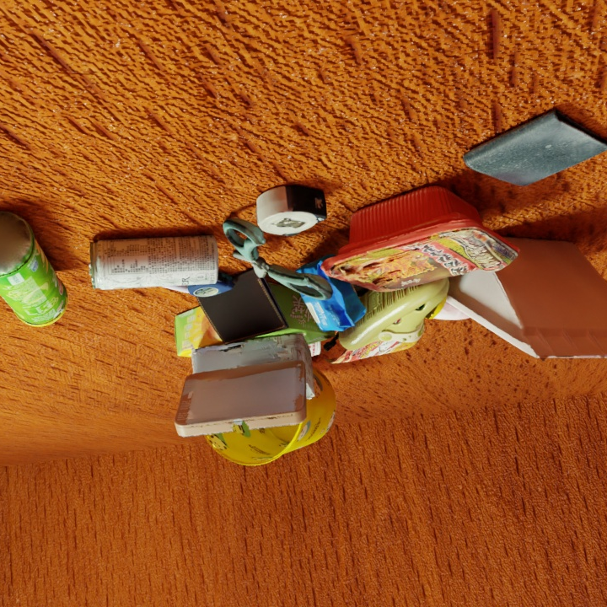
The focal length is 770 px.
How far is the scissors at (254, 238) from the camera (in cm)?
90.7
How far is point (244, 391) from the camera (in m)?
1.070
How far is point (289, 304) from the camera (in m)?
1.181
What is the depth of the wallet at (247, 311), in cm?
108.8
